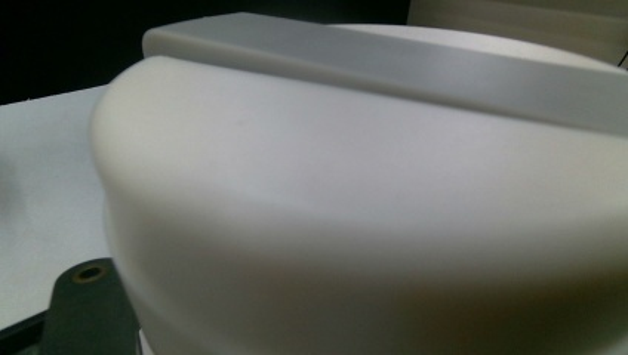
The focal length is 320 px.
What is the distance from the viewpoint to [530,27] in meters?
1.101

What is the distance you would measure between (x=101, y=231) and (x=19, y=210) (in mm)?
66

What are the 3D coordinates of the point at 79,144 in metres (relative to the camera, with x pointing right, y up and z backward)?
(-0.203, 0.029, -0.277)

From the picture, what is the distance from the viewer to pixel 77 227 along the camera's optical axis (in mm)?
199

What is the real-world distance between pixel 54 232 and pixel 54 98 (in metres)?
0.242

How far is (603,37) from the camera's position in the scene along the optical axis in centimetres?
98.8

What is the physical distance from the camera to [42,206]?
214 millimetres

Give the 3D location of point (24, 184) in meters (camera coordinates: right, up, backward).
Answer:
(-0.211, -0.005, -0.233)

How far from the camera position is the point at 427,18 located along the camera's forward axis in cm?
124.5

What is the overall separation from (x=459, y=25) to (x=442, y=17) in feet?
0.246

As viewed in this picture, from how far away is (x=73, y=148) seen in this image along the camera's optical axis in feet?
0.890

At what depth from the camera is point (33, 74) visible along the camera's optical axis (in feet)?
1.686

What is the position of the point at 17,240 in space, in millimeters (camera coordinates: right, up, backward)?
(-177, -38, -191)

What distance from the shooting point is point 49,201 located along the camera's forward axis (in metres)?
0.217

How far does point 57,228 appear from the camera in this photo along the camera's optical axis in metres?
0.197

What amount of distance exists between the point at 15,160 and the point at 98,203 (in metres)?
0.108

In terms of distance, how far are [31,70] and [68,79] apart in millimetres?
49
